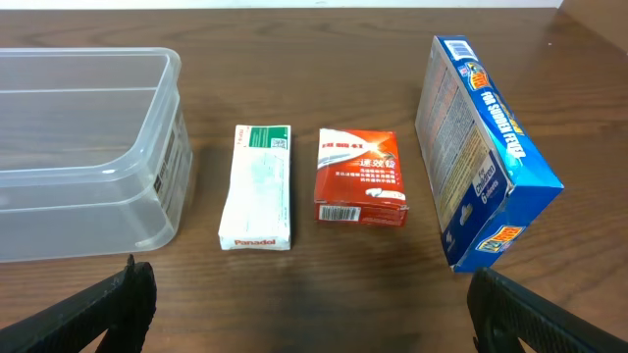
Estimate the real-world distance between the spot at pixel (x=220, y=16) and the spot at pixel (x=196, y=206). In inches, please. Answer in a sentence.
The real-world distance between the spot at pixel (x=220, y=16) and the spot at pixel (x=196, y=206) is approximately 14.8in.
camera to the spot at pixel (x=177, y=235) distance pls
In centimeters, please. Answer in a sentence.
The range from the camera to the spot at pixel (x=177, y=235) is 24.5cm.
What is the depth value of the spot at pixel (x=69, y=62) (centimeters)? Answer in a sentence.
The spot at pixel (x=69, y=62) is at a depth of 25.8cm.
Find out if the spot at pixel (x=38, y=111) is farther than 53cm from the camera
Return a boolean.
false
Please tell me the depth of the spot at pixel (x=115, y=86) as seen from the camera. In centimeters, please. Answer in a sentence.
The camera is separated from the spot at pixel (x=115, y=86) by 27.1cm.
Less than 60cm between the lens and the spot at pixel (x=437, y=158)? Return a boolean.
true
